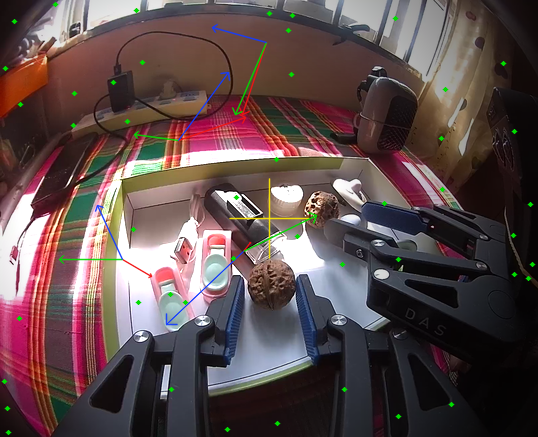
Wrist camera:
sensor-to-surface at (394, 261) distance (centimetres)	8.8
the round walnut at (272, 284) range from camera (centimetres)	11.1
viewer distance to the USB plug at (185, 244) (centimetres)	12.4
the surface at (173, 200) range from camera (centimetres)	15.8
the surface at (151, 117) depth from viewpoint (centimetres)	25.6
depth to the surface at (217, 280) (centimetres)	10.7
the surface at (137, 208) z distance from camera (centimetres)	15.1
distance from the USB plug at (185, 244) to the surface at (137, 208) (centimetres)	7.0
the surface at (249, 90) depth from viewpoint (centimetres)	38.5
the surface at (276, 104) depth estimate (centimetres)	37.1
